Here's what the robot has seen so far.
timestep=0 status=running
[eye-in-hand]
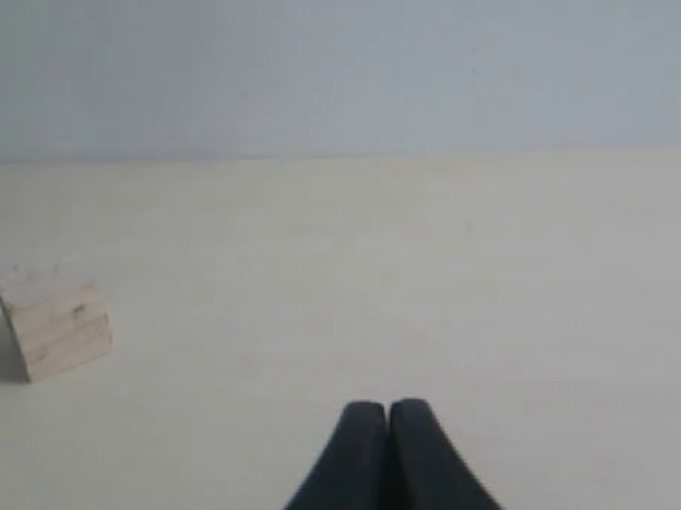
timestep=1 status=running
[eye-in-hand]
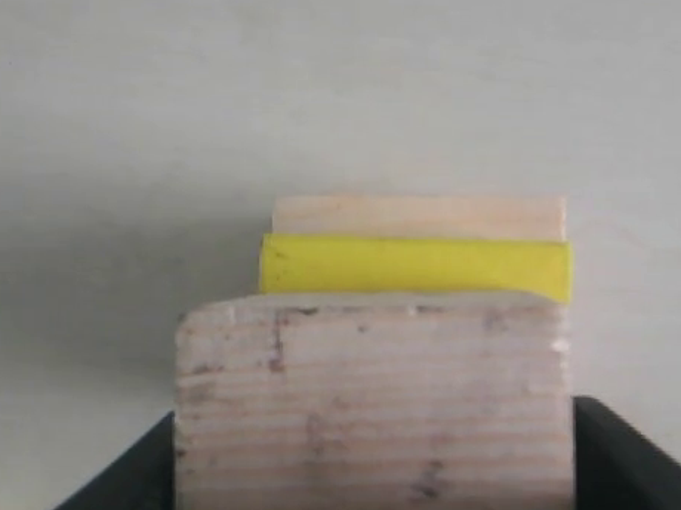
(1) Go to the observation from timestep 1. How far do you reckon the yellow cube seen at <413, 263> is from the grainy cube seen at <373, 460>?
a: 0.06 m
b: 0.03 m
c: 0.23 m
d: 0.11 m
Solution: a
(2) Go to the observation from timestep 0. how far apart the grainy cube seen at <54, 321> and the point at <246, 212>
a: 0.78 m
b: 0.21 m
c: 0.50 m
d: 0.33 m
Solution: b
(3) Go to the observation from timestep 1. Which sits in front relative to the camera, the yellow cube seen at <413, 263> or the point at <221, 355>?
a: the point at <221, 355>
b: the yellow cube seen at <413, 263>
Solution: a
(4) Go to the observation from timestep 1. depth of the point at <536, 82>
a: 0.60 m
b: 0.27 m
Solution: b
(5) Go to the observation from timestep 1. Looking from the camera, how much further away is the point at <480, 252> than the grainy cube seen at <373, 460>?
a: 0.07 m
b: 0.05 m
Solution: b
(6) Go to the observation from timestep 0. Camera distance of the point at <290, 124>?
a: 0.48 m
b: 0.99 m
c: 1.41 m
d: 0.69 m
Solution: d
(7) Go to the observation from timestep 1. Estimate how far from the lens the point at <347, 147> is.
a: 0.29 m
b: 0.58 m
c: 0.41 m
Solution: a
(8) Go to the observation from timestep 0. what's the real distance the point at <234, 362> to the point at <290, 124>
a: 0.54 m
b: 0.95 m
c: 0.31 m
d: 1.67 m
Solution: c
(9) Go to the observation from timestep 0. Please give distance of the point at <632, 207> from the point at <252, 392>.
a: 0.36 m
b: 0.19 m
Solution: a
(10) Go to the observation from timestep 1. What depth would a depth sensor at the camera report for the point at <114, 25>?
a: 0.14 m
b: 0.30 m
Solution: b
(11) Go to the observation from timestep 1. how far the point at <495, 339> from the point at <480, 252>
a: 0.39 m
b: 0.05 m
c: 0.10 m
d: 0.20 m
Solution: b
